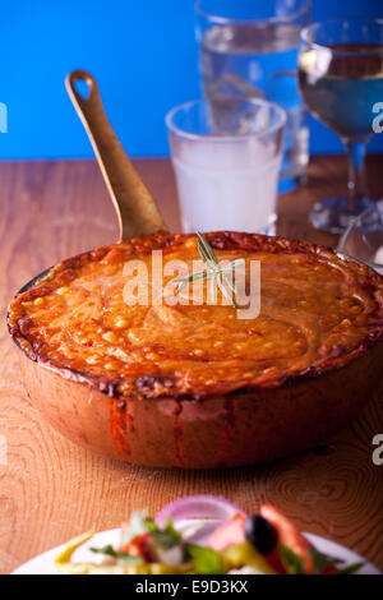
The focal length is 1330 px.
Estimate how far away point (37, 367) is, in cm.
84.4
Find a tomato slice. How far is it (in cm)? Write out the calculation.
Position in the image: (289, 535)
Edge pixels: (263, 504), (313, 571)
Size in pixels = sqrt((313 - 263)^2 + (571 - 504)^2) = 84 px
Real size ≈ 4.5 cm
Depth = focal length * real size / size in pixels = 1330 * 4.5 / 84 = 71.2 cm
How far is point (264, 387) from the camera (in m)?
0.80
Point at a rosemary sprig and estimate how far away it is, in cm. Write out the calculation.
Position in the image: (213, 272)
Edge pixels: (197, 235), (236, 304)
Size in pixels = sqrt((236 - 197)^2 + (304 - 235)^2) = 79 px
Real size ≈ 5.5 cm
Depth = focal length * real size / size in pixels = 1330 * 5.5 / 79 = 92.6 cm
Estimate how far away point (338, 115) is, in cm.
117.7
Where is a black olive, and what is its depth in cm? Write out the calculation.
Position in the image: (261, 534)
Edge pixels: (250, 515), (271, 550)
Size in pixels = sqrt((271 - 250)^2 + (550 - 515)^2) = 41 px
Real size ≈ 2.2 cm
Depth = focal length * real size / size in pixels = 1330 * 2.2 / 41 = 71.4 cm
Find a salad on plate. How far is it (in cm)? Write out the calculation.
Position in the image: (203, 544)
Edge pixels: (65, 547), (361, 564)
Size in pixels = sqrt((361 - 65)^2 + (564 - 547)^2) = 296 px
Real size ≈ 15.8 cm
Depth = focal length * real size / size in pixels = 1330 * 15.8 / 296 = 71.0 cm
